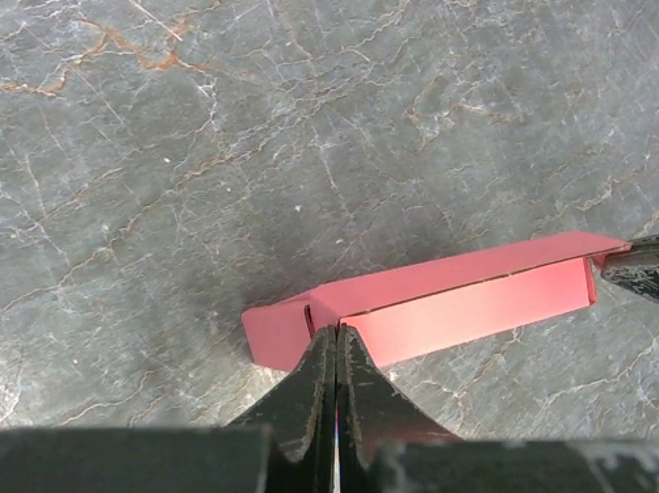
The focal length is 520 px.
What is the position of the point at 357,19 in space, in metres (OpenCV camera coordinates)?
(0.015, -0.121, 0.280)

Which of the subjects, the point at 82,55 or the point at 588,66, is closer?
the point at 82,55

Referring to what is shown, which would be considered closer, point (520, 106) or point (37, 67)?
point (37, 67)

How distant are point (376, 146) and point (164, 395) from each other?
15.9 cm

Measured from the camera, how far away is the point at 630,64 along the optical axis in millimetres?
367

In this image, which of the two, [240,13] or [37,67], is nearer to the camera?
[37,67]

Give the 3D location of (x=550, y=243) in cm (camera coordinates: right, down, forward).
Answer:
(9.4, -0.1, 21.5)

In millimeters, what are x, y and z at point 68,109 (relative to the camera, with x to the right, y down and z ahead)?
(-107, -56, 217)

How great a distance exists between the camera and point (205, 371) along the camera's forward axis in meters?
0.222

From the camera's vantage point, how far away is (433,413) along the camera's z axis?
264 millimetres

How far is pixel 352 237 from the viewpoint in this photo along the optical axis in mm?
260

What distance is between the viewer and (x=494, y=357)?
0.284 metres

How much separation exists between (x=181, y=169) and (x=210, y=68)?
0.167 ft

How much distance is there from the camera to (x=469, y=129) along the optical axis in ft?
0.983

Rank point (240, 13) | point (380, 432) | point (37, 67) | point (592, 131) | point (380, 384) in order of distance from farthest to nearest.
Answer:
1. point (592, 131)
2. point (240, 13)
3. point (37, 67)
4. point (380, 384)
5. point (380, 432)

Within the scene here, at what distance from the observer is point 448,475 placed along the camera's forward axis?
0.102 ft

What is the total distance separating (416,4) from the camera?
0.297 meters

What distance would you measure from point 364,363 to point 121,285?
0.138 m

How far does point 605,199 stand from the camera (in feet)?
1.108

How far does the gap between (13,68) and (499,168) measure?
0.807ft

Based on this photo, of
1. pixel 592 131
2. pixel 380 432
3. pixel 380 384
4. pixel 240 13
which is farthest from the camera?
pixel 592 131

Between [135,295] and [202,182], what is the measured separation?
58 millimetres

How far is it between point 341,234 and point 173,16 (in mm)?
126
